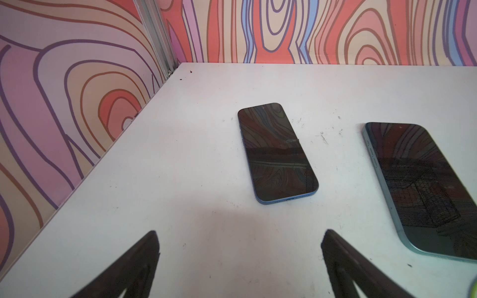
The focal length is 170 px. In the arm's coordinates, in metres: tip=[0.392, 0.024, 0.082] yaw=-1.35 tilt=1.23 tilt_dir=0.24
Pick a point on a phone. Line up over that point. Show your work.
Phone: pixel (284, 178)
Going straight down, the gripper lands at: (243, 267)
Offset right in the picture ≈ 0.047 m
Offset up in the picture ≈ 0.077 m
Picture right, in the arm's axes = (cos(yaw), sin(yaw)) = (cos(-1.35), sin(-1.35)) = (0.219, -0.976)
Picture up, in the arm's axes = (-sin(yaw), cos(yaw)) = (0.976, 0.219)
Move = offset right × picture right + offset up × picture up = 0.047 × (0.219, -0.976) + 0.077 × (0.976, 0.219) = (0.085, -0.029) m
Target = tip + move = (0.392, 0.024) + (0.085, -0.029) = (0.477, -0.005) m
Distance to move = √(0.085² + (-0.029)²) = 0.090 m
Lined up before the move (within 0.02 m)? 0.090 ≥ 0.02, so no
